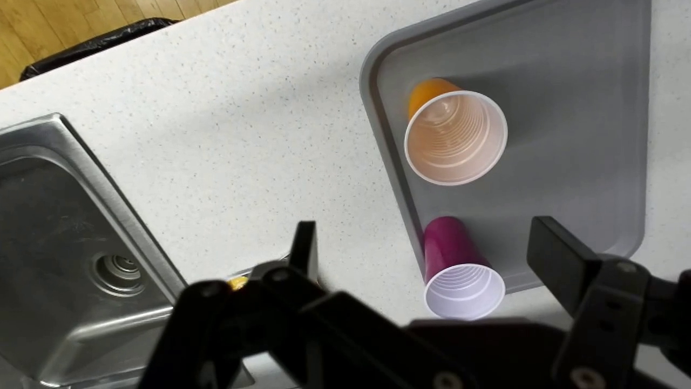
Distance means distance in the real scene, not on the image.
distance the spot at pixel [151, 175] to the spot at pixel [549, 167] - 51.6 cm
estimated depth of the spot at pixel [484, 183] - 52.0 cm
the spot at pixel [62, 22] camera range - 128.0 cm
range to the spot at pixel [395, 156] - 49.4 cm
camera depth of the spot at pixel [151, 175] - 52.1 cm
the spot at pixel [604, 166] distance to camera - 50.5 cm
